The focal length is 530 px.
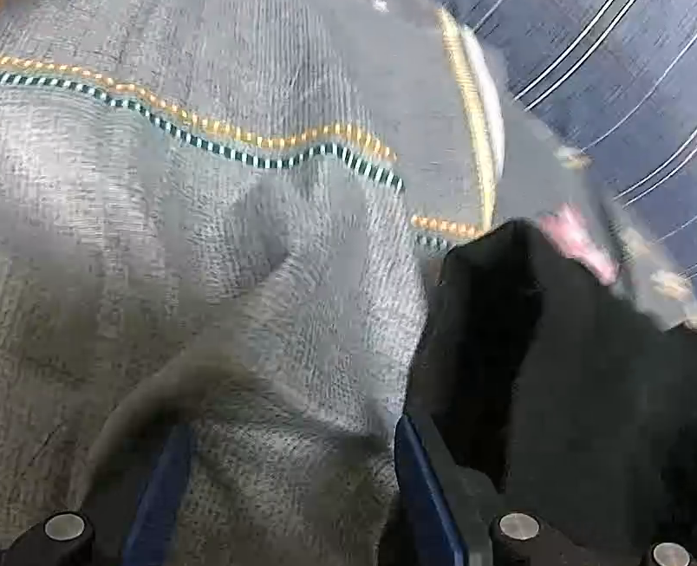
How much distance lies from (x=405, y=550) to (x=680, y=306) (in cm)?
43.5

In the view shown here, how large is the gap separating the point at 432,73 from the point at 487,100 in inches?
1.28

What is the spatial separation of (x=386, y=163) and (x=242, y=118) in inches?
2.06

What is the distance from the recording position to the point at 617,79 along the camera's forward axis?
0.386 m

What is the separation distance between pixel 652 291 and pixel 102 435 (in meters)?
0.419

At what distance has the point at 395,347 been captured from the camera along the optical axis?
0.508ft

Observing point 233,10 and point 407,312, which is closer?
point 407,312

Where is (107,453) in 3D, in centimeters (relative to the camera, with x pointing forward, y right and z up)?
(10.1, -5.1, -3.7)

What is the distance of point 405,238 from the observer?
6.88 inches

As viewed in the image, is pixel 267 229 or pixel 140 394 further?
pixel 267 229

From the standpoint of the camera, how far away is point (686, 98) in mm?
392

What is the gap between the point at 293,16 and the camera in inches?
8.74

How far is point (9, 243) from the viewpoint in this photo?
0.356 ft

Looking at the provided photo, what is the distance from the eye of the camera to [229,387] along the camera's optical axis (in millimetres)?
112

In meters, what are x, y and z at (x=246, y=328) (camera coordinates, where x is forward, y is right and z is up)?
(0.120, -0.023, -0.010)

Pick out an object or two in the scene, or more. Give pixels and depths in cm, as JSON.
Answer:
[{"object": "blue pillow", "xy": [622, 22], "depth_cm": 35.2}, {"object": "patterned grey bedspread", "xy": [15, 238], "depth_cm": 11.0}]

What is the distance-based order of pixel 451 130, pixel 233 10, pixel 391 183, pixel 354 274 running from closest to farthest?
pixel 354 274
pixel 391 183
pixel 233 10
pixel 451 130

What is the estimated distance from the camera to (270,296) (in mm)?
128
